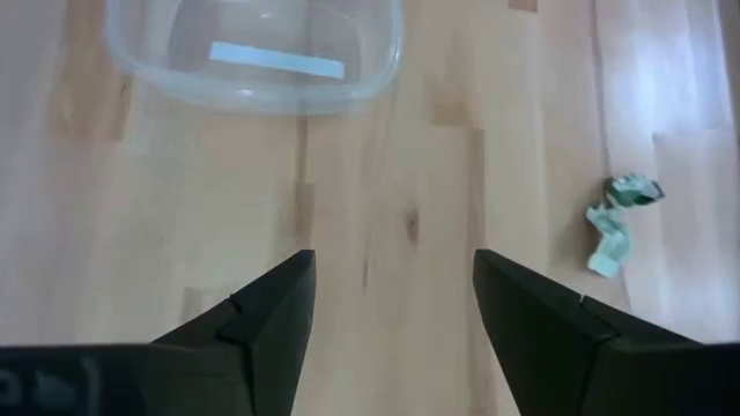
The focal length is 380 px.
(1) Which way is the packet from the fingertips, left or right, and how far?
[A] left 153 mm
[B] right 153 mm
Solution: B
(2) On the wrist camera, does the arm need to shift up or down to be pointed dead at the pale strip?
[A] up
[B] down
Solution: A
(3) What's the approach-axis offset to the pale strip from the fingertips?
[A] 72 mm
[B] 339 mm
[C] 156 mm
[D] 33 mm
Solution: C
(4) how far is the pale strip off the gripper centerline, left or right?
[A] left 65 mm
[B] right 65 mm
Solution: A
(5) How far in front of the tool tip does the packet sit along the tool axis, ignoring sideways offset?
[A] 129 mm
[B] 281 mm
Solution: A
